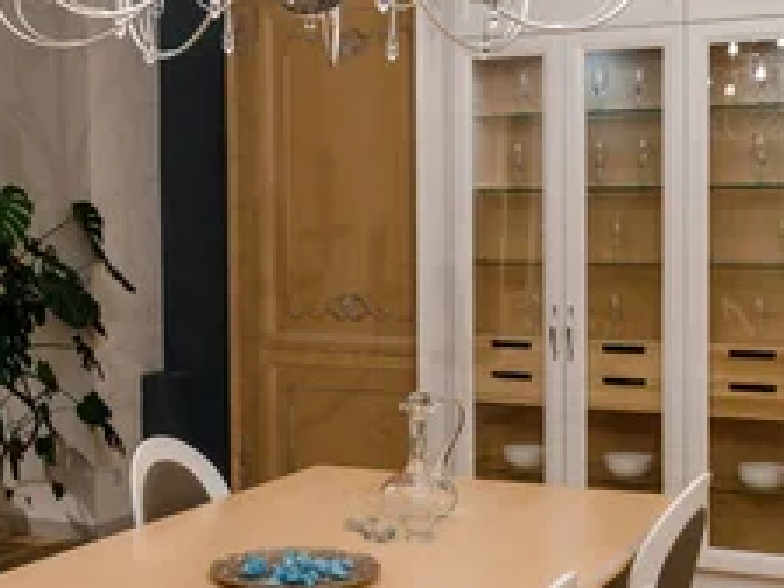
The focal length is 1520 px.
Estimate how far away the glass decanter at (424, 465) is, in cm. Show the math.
Edges: (440, 397), (407, 537)
True span ≈ 30.5 cm
Span in pixels = sqrt((440 - 407)^2 + (537 - 397)^2) = 144 px
Distance from the camera = focal length * true span / span in pixels = 1520 * 30.5 / 144 = 321.9 cm
